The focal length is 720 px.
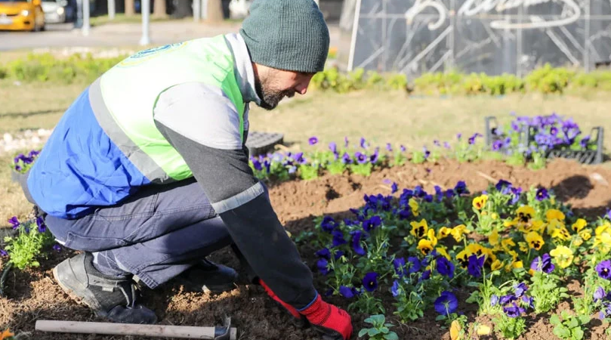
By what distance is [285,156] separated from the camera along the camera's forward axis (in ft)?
16.7

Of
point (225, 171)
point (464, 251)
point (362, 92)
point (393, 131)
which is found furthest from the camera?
point (362, 92)

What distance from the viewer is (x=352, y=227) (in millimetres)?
3577

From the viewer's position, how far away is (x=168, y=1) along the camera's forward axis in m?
48.1

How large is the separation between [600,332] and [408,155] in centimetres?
299

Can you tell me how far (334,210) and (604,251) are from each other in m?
1.52

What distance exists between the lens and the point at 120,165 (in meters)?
2.60

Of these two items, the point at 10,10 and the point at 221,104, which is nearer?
the point at 221,104

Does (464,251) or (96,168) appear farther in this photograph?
(464,251)

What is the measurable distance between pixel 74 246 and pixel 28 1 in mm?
23571

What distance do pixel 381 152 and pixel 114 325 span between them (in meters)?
3.51

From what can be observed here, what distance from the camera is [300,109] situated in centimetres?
817

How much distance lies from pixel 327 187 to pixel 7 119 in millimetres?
4225

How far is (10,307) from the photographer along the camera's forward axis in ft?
9.42

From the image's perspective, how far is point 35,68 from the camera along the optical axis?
33.4ft

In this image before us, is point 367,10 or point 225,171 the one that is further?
point 367,10

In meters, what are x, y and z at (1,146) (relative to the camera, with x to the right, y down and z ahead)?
(-2.52, -0.20, 6.00)

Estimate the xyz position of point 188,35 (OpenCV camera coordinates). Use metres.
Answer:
(-3.74, -4.31, 23.09)

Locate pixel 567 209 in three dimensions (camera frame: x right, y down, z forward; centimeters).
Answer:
(149, 23, 409)

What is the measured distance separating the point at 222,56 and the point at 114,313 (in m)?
1.14

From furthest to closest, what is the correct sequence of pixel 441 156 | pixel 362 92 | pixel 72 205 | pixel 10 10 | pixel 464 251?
pixel 10 10, pixel 362 92, pixel 441 156, pixel 464 251, pixel 72 205

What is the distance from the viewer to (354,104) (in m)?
8.46

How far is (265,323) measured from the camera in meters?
2.91
